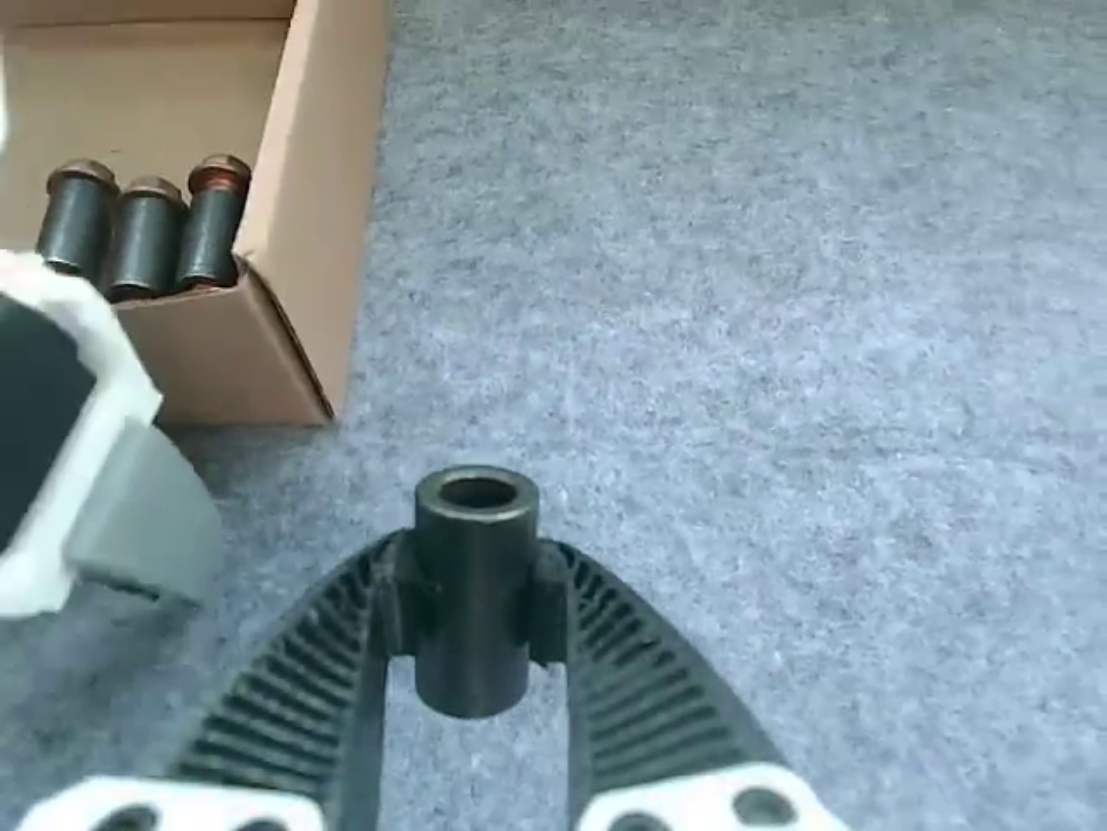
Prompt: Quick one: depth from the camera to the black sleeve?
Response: 11.5 cm from the camera.

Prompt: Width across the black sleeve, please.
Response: About 1.8 cm across.

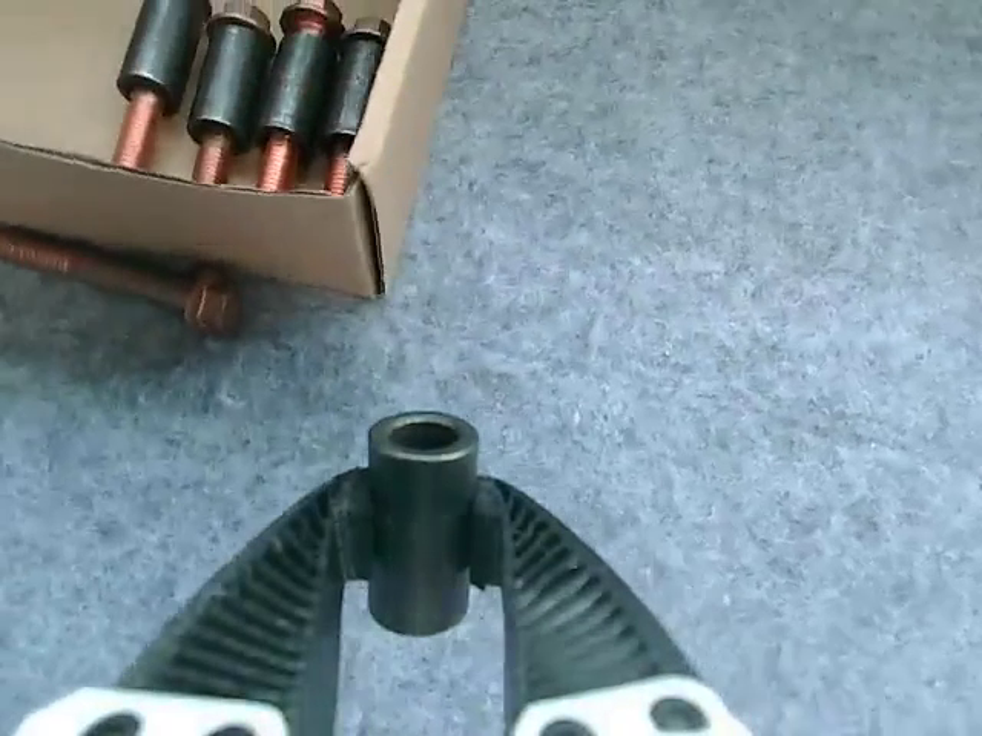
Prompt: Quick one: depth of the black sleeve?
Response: 11.5 cm from the camera.

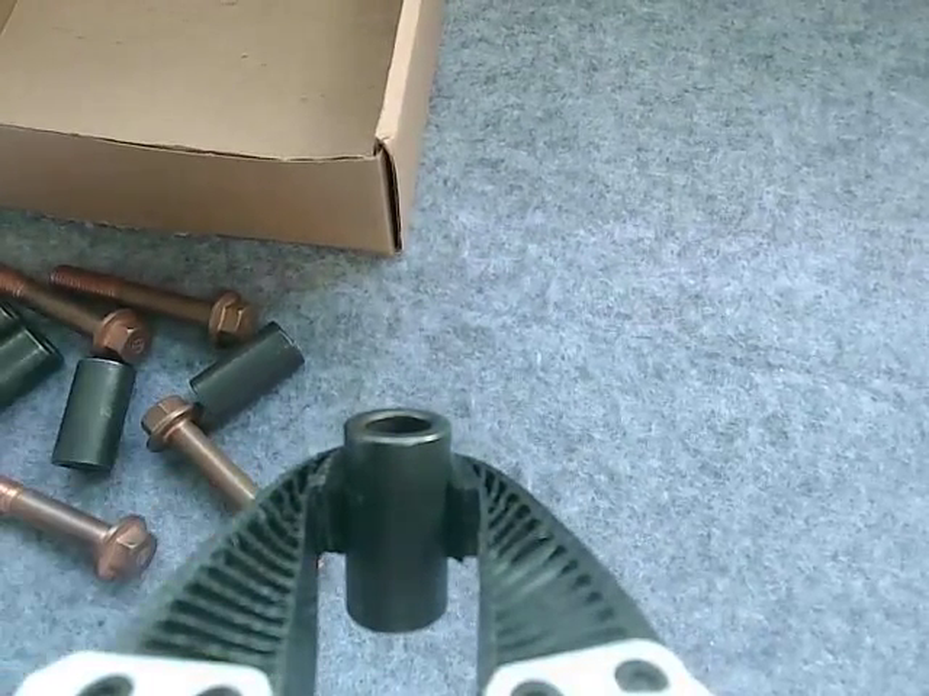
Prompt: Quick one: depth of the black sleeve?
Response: 10.8 cm from the camera.

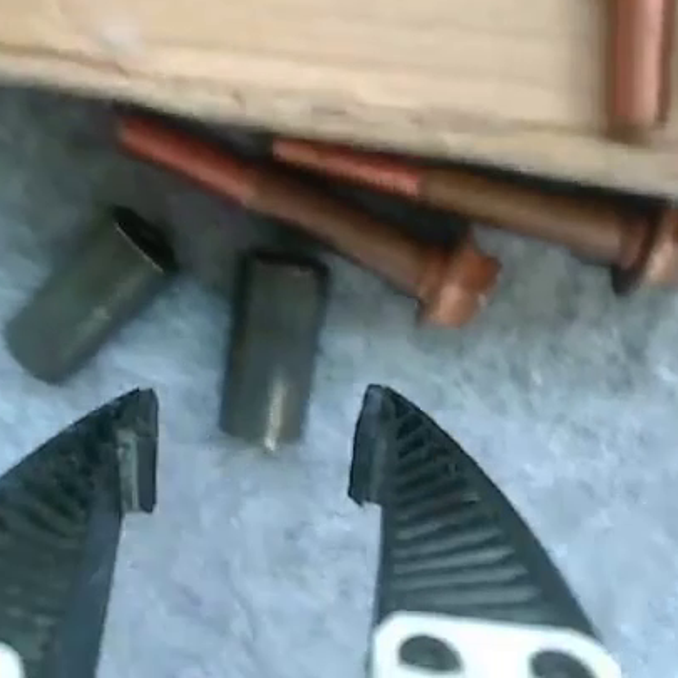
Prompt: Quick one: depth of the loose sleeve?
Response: 15.3 cm from the camera.

